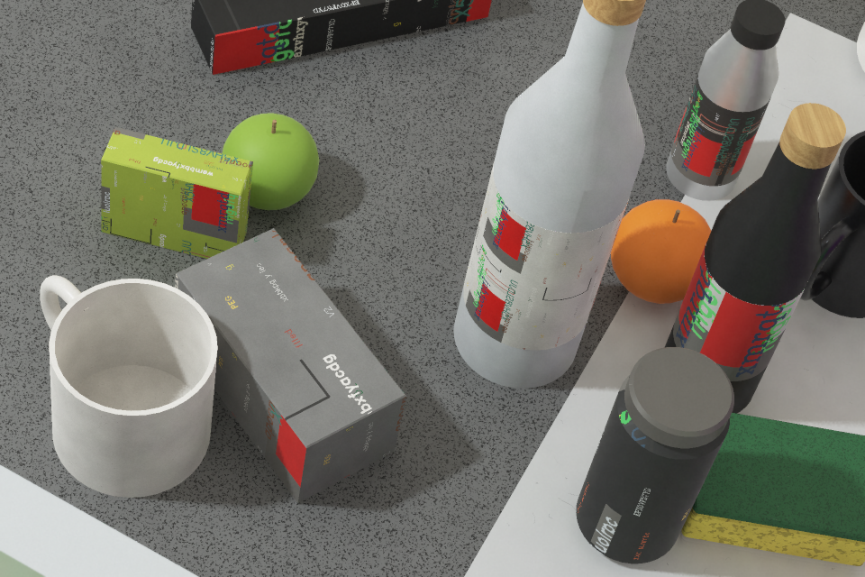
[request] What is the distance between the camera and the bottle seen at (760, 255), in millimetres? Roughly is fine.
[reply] 1048mm
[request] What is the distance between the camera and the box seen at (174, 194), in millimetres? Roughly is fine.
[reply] 1144mm
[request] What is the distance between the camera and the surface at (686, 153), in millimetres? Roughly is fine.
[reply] 1244mm
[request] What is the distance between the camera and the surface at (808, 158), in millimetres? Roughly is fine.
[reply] 998mm
